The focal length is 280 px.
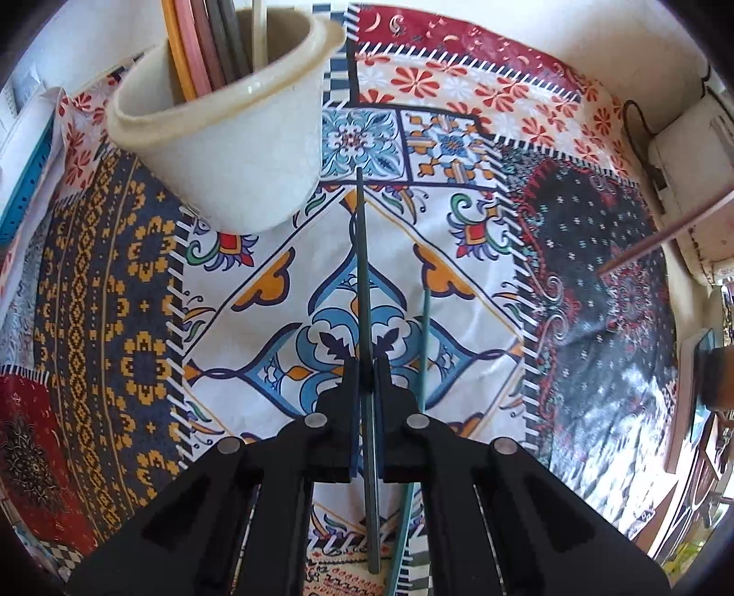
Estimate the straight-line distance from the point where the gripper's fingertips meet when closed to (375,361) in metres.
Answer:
0.017

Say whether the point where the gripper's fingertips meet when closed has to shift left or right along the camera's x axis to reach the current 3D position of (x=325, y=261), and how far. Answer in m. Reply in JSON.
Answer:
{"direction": "left", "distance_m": 0.022}

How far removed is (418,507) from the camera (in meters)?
0.124

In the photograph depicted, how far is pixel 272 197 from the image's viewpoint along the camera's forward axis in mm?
118

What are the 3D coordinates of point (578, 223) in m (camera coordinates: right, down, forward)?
(0.167, -0.058, 0.173)

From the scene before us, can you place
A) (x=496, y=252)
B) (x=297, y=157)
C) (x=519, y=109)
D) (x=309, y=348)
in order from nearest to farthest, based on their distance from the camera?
(x=297, y=157) < (x=309, y=348) < (x=496, y=252) < (x=519, y=109)

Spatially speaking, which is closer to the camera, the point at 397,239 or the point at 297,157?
the point at 297,157

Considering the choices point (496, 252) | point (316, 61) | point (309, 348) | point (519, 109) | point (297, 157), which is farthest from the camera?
point (519, 109)

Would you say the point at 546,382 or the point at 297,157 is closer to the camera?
the point at 297,157

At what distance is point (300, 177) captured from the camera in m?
0.123

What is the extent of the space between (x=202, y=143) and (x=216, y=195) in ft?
0.117

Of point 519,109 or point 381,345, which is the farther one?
point 519,109

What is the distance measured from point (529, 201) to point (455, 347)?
11.9cm

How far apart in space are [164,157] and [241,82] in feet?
0.114

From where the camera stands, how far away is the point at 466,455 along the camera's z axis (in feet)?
0.212

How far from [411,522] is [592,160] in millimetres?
345

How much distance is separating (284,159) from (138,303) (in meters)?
0.122

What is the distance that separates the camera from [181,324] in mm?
129

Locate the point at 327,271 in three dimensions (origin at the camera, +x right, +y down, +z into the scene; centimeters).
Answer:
(-2.0, -1.2, 14.3)

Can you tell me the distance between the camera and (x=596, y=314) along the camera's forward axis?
15.9cm

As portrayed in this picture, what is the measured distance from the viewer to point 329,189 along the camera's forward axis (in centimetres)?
15.2

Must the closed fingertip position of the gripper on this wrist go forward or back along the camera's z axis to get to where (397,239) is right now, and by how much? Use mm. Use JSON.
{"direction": "forward", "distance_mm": 20}

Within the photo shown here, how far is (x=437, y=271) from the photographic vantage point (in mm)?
149

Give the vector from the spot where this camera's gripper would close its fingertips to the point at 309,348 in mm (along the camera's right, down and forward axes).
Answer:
(-28, -9, 4)

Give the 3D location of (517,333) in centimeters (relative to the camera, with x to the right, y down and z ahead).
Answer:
(8.8, 2.2, 14.8)

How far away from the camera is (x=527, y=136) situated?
0.182 metres

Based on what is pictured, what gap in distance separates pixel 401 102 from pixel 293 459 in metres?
0.220
